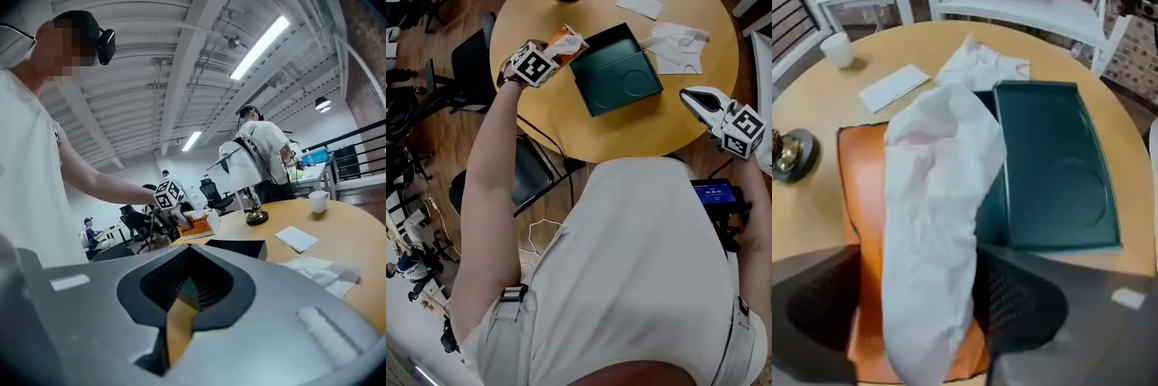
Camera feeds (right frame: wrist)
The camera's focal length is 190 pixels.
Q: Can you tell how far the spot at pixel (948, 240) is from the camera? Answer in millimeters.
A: About 89 millimeters.
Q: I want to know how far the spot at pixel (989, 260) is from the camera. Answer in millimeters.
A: About 109 millimeters.
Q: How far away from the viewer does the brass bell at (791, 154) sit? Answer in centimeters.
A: About 22.5 centimeters.
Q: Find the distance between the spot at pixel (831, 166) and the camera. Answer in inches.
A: About 10.5 inches.
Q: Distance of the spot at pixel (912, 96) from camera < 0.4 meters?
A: Yes.
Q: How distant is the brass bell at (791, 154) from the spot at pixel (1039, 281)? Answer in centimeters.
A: About 37.0 centimeters.
